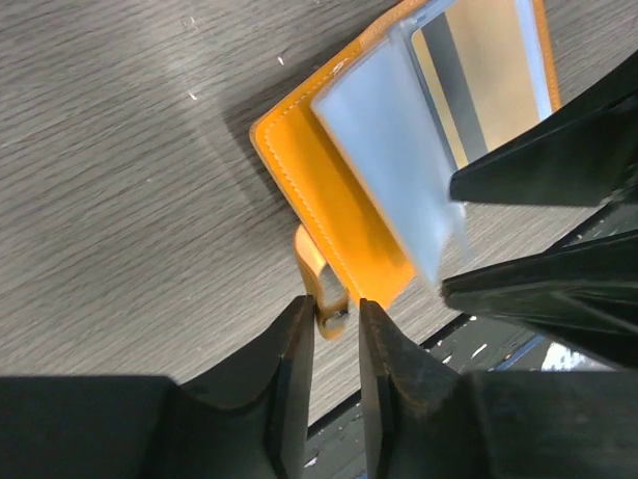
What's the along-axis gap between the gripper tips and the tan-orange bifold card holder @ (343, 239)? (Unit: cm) 3.4cm.
